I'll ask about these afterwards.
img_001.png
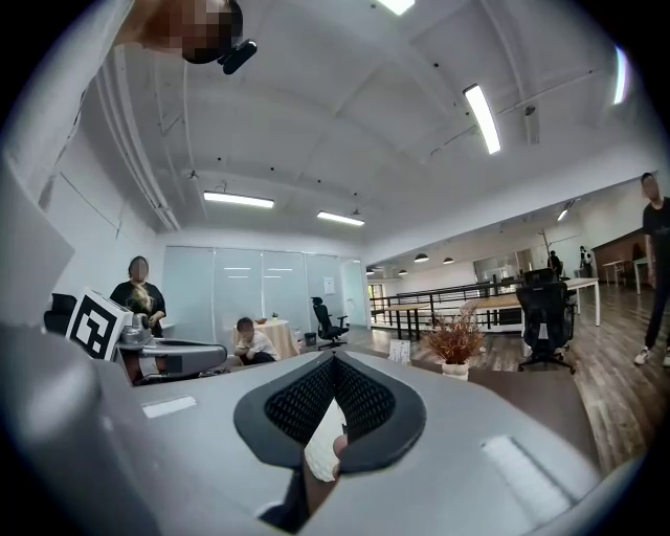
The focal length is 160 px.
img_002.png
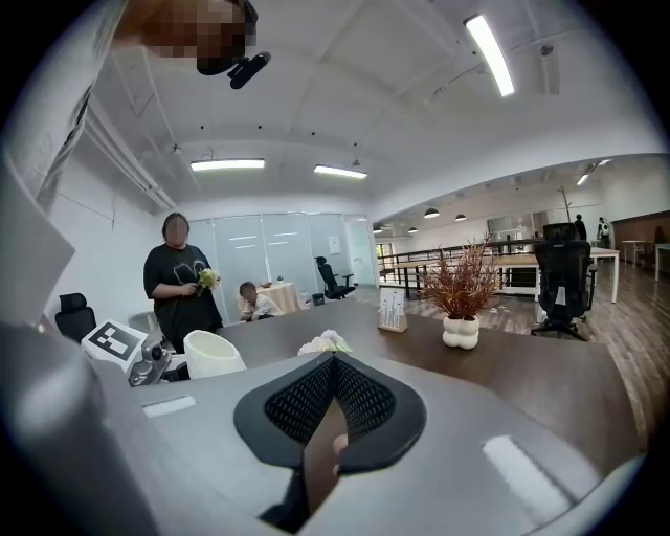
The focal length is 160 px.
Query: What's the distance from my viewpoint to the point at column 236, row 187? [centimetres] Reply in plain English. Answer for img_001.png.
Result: The camera is 279 cm from the point at column 236, row 187.
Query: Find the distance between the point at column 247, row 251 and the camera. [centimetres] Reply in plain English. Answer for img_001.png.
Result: Approximately 330 cm.
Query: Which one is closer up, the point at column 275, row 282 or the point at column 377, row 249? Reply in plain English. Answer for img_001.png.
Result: Should be the point at column 275, row 282.
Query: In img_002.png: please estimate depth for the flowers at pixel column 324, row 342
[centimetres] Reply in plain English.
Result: That's 32 cm.
